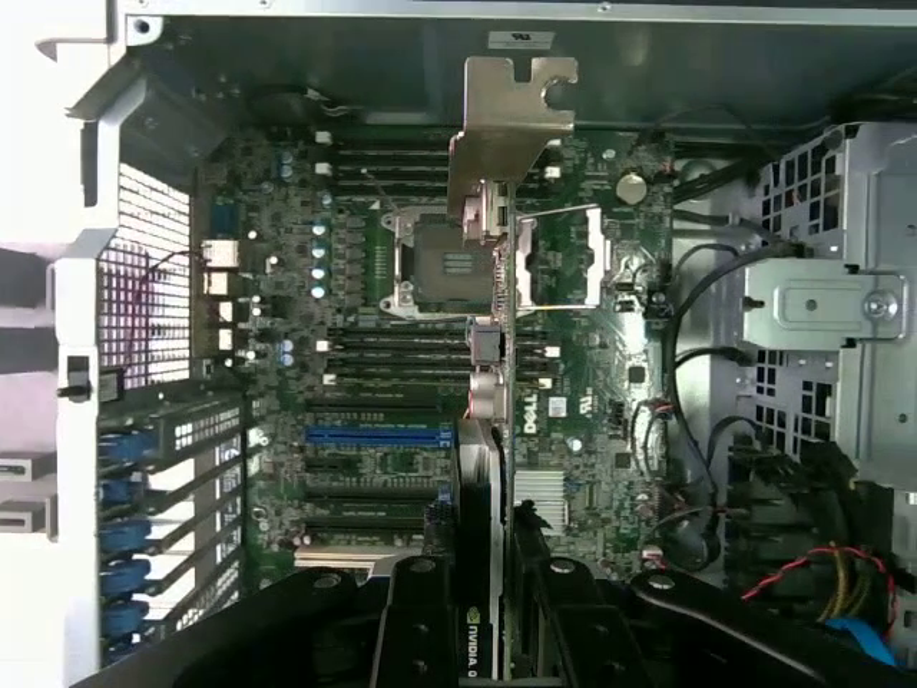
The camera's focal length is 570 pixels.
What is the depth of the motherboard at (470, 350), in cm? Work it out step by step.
True size ≈ 29.4 cm
Endpoints: (214, 359), (658, 345)
Size in pixels = √((658 - 214)² + (359 - 345)²) = 444 px
Distance from the camera = focal length × true size / size in pixels = 570 × 29.4 / 444 = 37.7 cm
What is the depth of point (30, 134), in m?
0.397
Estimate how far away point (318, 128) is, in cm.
36.7
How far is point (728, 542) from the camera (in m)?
0.338
